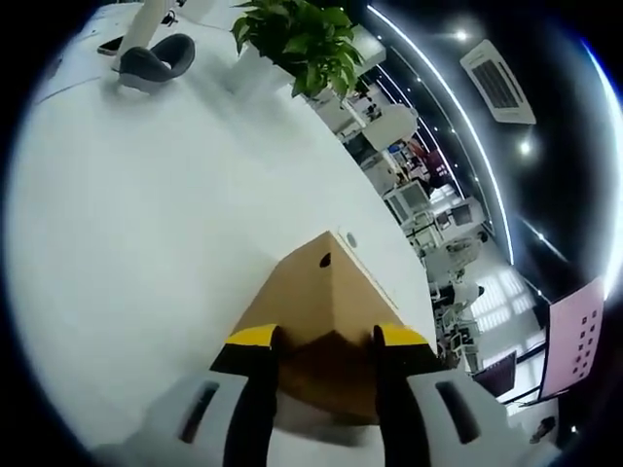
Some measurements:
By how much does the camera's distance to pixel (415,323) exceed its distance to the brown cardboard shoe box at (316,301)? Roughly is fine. 19in
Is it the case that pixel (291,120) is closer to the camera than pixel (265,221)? no
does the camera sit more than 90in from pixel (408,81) yes
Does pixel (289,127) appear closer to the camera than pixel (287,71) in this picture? no
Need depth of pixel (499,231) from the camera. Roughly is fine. 168in
